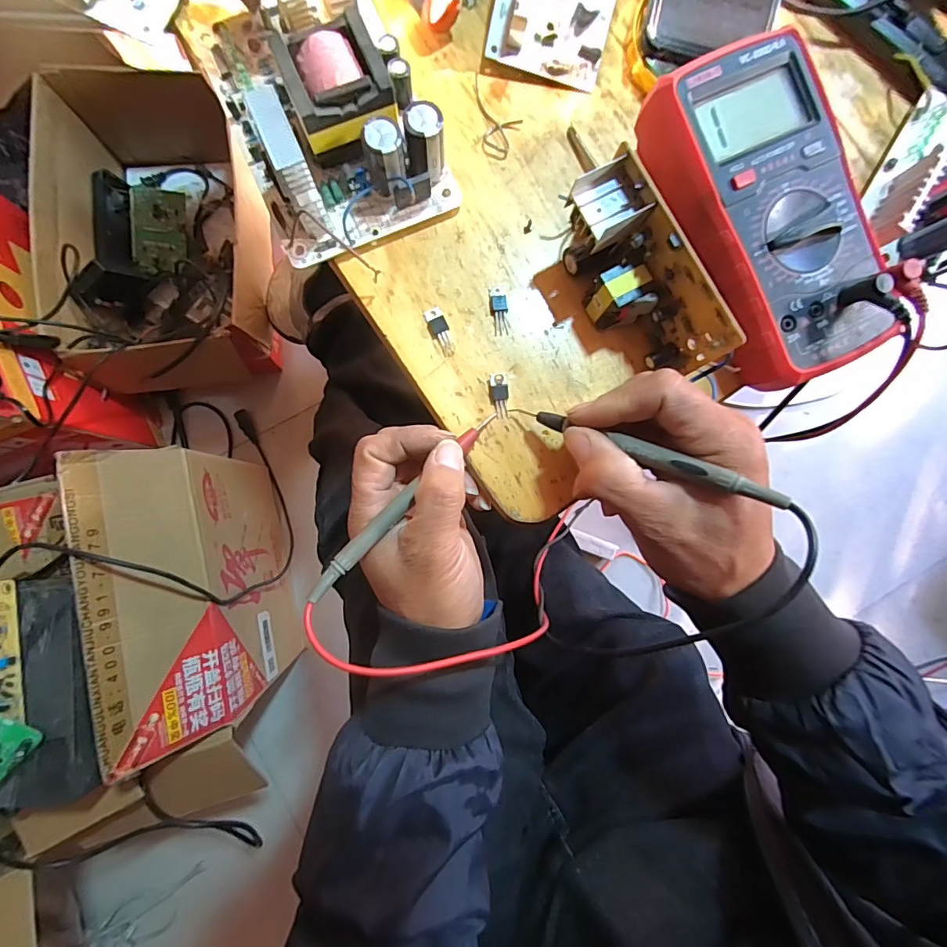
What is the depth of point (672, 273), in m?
0.244
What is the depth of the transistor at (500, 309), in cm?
29.1
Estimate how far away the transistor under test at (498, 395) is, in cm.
28.6
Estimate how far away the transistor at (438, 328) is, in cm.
28.8
